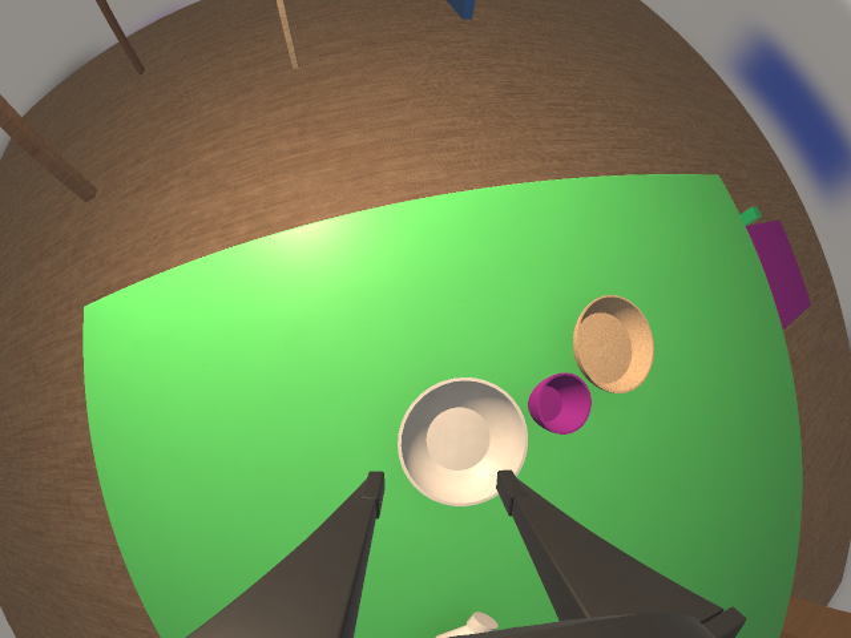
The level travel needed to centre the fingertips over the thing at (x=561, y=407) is 13.7 cm.
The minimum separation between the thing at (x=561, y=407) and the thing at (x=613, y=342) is 1.4 cm.
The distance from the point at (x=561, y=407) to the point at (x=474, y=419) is 9.7 cm.
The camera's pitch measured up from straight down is 15 degrees.
